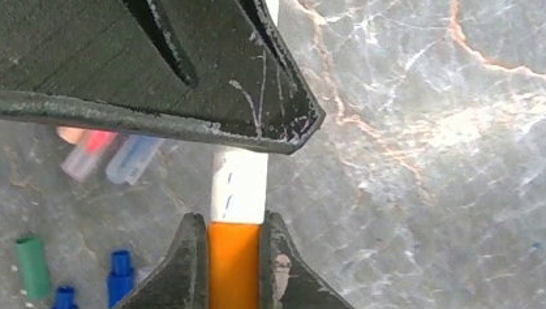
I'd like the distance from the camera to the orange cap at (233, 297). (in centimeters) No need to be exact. 9 centimeters.
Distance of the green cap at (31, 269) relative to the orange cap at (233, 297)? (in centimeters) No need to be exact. 22 centimeters.
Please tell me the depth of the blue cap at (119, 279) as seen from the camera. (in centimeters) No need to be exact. 27 centimeters.
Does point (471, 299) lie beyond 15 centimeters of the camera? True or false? True.
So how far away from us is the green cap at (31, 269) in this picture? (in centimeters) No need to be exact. 27 centimeters.
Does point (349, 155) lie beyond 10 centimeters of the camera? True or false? True.
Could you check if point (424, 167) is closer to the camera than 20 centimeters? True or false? False.
